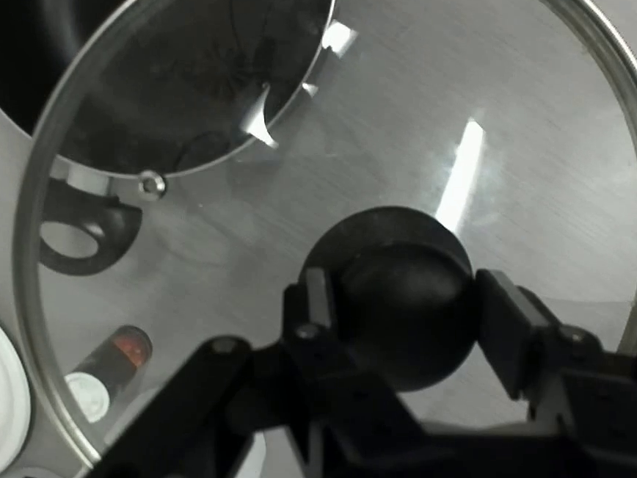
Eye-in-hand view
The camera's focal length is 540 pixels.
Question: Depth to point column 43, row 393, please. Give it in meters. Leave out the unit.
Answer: 0.198

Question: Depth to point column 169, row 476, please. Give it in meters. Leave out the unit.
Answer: 0.083

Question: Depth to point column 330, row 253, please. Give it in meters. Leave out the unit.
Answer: 0.165

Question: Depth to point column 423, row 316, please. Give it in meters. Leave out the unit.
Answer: 0.153

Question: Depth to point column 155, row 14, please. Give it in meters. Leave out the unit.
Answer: 0.183

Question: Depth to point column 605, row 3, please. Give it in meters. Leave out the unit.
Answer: 0.385

